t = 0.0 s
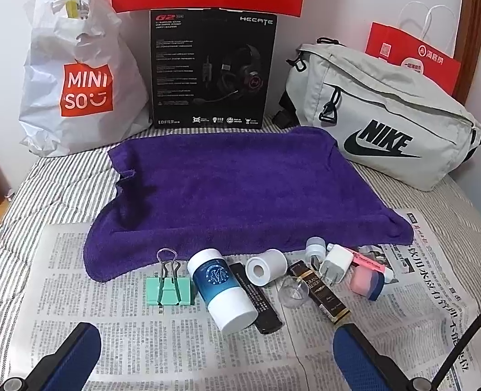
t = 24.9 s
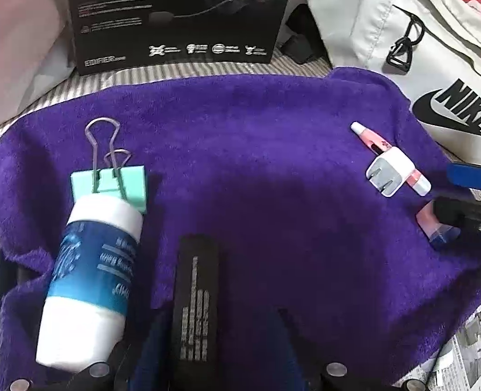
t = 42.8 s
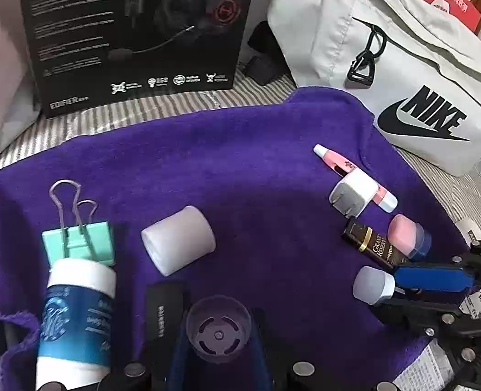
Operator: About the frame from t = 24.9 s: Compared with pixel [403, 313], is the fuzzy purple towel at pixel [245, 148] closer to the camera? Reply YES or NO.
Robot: NO
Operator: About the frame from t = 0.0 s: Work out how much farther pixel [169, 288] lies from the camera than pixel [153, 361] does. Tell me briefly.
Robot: Just about 48 millimeters.
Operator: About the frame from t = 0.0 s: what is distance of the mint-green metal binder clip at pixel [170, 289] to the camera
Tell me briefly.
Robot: 238 millimeters.
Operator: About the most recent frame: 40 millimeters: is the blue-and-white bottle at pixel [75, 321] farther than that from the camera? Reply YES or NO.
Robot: YES
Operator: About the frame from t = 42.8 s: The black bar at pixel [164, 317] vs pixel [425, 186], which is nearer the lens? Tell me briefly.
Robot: The black bar at pixel [164, 317] is in front.
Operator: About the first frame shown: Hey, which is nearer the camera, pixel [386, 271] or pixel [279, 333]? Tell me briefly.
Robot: Pixel [279, 333] is closer to the camera.
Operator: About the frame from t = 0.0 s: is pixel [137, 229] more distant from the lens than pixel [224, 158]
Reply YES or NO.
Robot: NO
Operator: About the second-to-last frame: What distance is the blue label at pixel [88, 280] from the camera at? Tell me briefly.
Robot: Its depth is about 88 millimeters.
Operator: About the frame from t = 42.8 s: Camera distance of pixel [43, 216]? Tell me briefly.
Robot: Roughly 150 millimeters.
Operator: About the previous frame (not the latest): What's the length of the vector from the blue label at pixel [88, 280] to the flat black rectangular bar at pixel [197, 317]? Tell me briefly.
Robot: I'd say 49 millimeters.
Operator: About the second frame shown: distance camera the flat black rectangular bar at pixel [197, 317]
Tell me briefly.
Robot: Its depth is about 110 millimeters.
